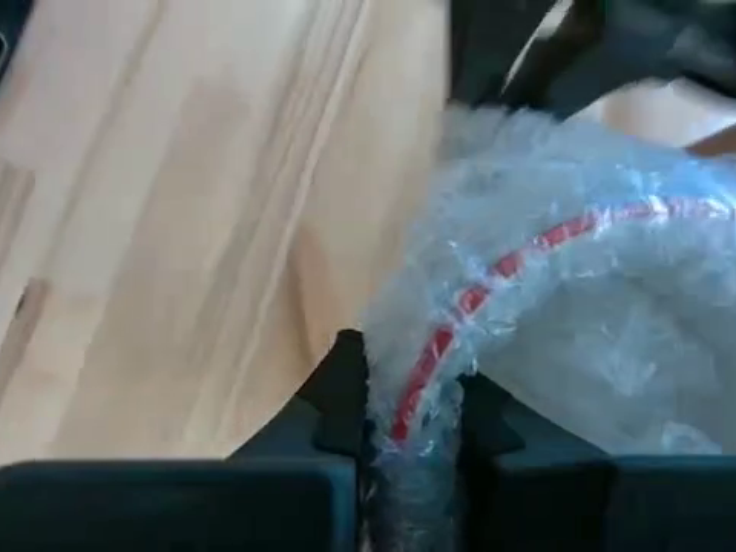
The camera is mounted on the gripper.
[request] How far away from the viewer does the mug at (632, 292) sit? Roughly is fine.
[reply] 10 cm.
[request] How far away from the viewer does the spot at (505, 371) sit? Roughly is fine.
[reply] 11 cm.
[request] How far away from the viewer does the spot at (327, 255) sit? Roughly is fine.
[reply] 31 cm.
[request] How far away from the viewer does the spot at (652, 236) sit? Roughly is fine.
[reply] 8 cm.
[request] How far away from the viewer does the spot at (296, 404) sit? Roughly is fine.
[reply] 7 cm.
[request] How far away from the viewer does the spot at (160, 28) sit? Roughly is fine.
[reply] 31 cm.
